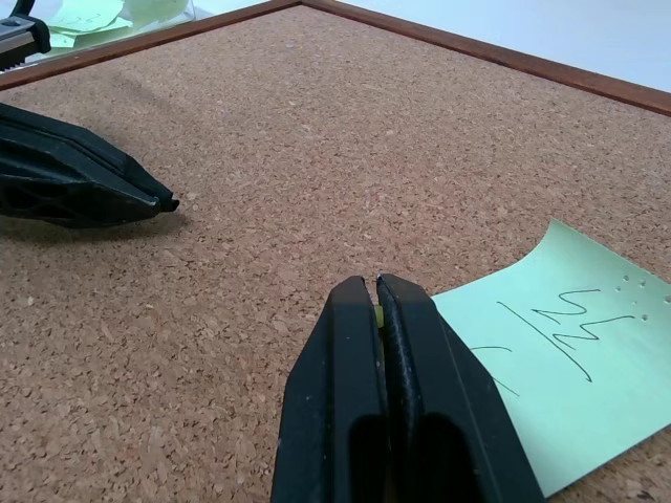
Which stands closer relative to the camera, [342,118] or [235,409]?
[235,409]

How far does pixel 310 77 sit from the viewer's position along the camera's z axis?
0.703 feet

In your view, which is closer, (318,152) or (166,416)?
(166,416)

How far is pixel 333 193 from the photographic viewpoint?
5.68 inches

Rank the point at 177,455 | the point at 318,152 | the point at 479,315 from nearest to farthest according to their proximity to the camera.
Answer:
the point at 177,455 → the point at 479,315 → the point at 318,152

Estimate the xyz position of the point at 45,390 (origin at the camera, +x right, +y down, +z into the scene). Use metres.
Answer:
(-0.067, 0.033, 0.096)

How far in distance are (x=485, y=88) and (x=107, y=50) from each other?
0.222 meters

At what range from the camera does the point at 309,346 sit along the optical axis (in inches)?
2.96

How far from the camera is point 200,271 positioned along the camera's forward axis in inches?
4.76

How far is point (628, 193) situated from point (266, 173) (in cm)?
12.7

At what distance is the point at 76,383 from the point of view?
97mm

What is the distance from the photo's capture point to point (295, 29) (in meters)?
0.268

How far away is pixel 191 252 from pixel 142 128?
8.9cm

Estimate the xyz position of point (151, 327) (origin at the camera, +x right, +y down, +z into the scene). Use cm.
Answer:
(-4.6, 2.0, 10.8)

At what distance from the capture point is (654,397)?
8.8cm

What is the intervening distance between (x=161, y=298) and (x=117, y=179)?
38 millimetres

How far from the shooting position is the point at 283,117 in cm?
18.4

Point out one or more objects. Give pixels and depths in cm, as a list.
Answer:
- pale green square paper note [570,361]: 9.5 cm
